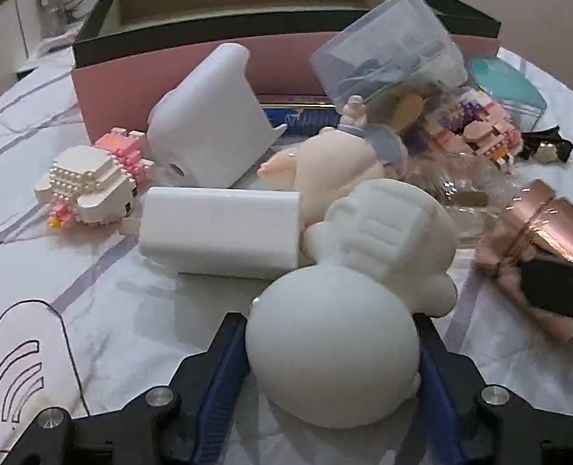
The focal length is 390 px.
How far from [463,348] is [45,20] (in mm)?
1535

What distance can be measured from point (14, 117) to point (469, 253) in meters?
0.294

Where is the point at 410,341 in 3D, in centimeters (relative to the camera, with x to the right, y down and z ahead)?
(3.0, 2.7, 8.9)

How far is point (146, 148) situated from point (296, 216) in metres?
0.114

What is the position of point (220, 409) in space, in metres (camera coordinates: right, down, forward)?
(-0.016, 0.041, 0.082)

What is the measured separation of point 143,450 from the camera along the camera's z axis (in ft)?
0.200

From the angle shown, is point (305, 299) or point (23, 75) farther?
point (23, 75)

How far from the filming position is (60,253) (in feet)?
0.463

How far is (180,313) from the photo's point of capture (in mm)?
127

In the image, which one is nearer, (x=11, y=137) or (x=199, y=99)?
(x=199, y=99)

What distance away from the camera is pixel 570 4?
124.8 centimetres

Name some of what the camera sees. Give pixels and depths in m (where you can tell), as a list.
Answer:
- white power bank (222, 237): 0.112 m
- striped bedspread (22, 249): 0.141 m
- white figurine (334, 343): 0.085 m
- pink storage box (115, 100): 0.184 m
- clear plastic box (390, 50)

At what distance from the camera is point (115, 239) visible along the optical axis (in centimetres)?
14.8

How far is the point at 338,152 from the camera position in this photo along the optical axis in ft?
0.464

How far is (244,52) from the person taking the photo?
0.153 m

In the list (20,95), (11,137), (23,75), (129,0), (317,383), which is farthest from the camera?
(23,75)

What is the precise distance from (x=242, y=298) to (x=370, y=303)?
56 millimetres

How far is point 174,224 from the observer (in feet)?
0.377
